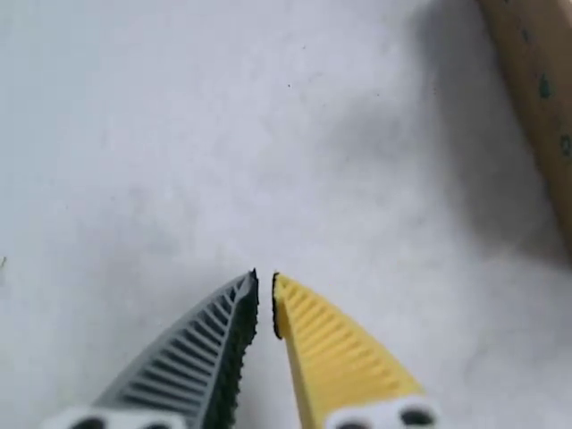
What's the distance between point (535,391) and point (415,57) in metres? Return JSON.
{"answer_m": 0.142}
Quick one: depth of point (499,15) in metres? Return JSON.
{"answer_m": 0.167}
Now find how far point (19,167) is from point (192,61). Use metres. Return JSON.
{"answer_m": 0.121}
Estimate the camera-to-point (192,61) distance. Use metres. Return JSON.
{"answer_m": 0.227}
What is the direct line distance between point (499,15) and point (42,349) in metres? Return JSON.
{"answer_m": 0.254}
